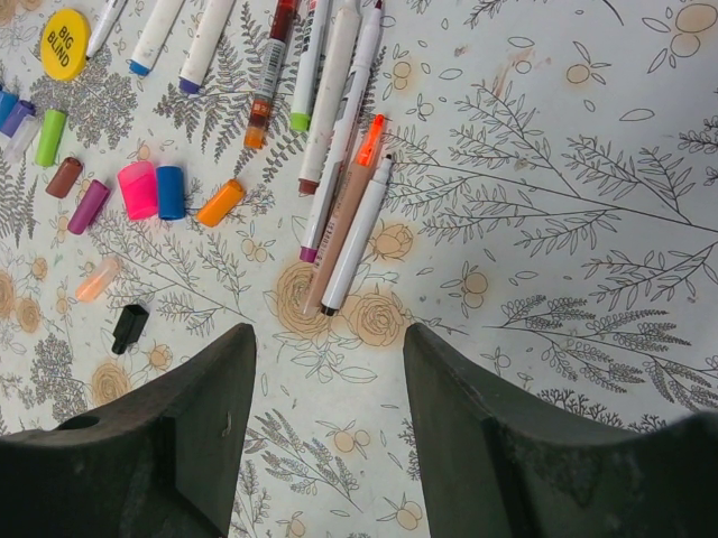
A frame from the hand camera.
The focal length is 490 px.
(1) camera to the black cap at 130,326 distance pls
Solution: Approx. 30.2 cm
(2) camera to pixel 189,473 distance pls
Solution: Approx. 8.1 cm
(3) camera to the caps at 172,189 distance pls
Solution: Approx. 28.6 cm
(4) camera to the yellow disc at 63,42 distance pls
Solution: Approx. 33.5 cm
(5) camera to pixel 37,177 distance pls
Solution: Approx. 35.6 cm
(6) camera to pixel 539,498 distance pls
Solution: Approx. 5.5 cm
